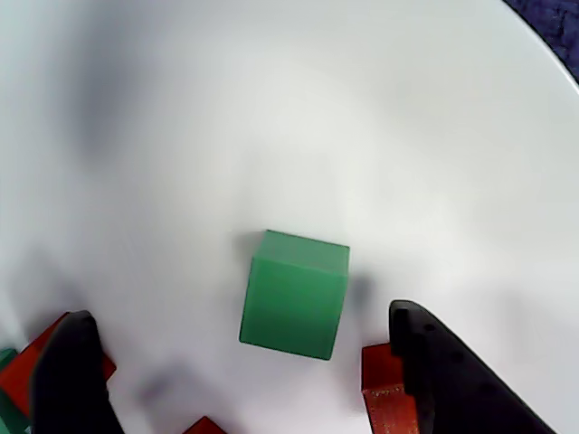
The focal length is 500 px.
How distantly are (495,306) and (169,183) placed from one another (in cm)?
8.6

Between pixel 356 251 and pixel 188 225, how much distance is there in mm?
41

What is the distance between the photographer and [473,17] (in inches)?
3.94

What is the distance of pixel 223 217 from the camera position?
0.12m

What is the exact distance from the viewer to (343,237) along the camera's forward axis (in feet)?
0.38

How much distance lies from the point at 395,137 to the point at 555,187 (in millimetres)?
42

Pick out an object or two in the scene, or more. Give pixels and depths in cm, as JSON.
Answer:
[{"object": "cube", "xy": [296, 294], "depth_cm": 10.1}]

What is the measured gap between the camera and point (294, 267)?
0.329ft

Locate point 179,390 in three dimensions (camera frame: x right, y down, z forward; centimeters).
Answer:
(-4.2, 5.1, 12.9)

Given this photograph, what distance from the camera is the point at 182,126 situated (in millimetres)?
111

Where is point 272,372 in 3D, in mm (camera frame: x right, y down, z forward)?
(-14, 42, 126)

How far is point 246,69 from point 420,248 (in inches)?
2.26

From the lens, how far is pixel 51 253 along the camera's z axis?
12.2 centimetres

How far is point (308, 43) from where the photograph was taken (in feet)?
0.34

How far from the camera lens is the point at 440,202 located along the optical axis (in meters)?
0.11
